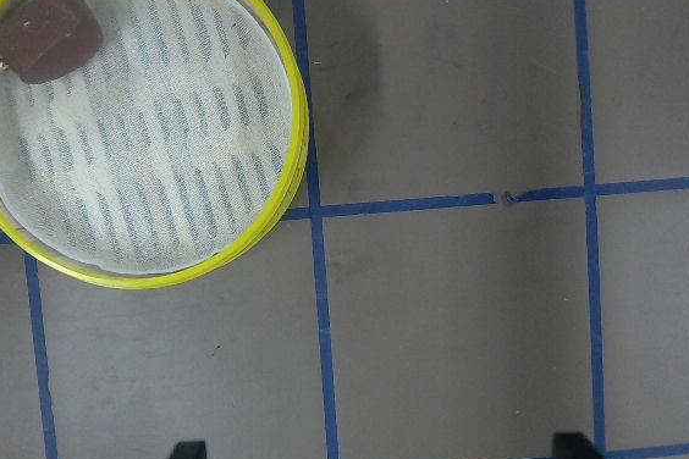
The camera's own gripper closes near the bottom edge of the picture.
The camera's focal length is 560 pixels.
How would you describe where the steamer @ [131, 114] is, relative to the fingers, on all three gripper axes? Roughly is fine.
Left by 0.16 m, up by 0.13 m, forward by 0.25 m
